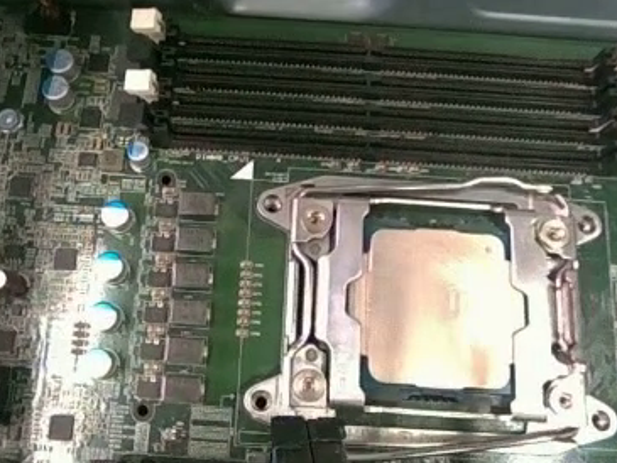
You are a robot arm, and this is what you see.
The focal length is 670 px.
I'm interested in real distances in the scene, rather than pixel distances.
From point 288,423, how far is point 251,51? 4.4 inches
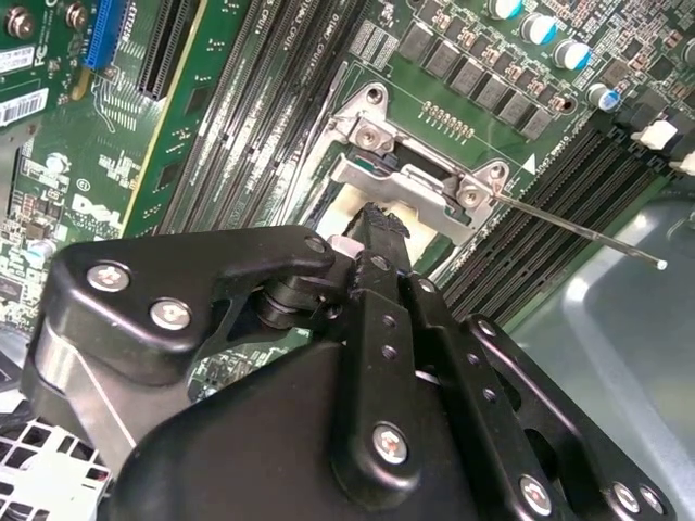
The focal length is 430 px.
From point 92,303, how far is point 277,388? 1.2 inches
